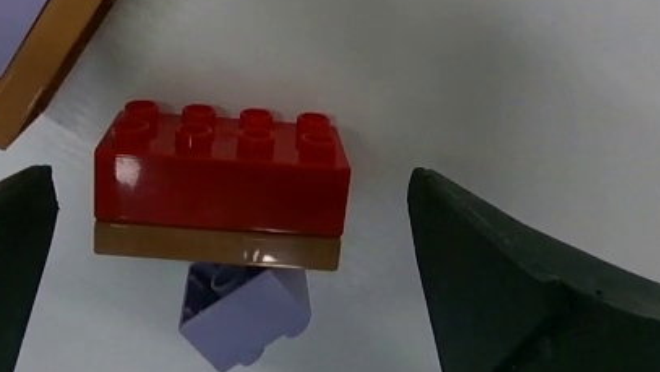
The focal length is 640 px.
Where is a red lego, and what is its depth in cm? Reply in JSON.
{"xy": [192, 169], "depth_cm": 15.6}
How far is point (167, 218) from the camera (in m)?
0.160
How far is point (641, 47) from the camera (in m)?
0.178
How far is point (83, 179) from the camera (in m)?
0.190
